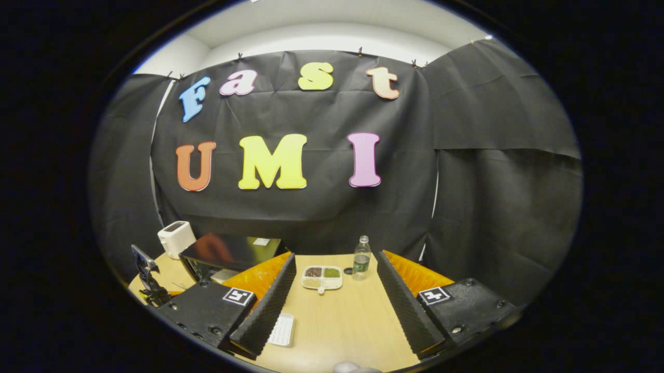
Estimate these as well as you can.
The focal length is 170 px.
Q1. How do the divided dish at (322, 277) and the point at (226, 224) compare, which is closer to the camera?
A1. the divided dish at (322, 277)

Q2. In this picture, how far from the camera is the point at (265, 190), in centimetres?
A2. 79.2 centimetres

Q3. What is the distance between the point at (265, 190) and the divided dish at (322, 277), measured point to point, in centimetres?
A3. 53.7 centimetres

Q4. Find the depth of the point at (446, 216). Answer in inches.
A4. 30.1 inches

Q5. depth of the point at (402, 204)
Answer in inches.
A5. 34.3 inches

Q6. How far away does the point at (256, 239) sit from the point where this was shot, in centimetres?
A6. 56.3 centimetres

